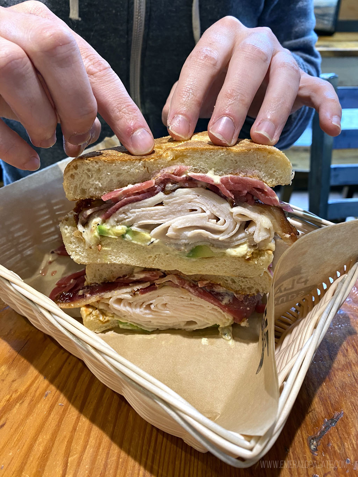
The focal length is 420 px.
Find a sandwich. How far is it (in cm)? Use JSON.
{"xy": [178, 207], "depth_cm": 23.2}
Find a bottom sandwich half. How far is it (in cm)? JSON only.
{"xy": [159, 298], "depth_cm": 26.2}
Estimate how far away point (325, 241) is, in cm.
22.9
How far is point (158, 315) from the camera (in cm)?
26.4
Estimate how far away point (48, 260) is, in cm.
32.8
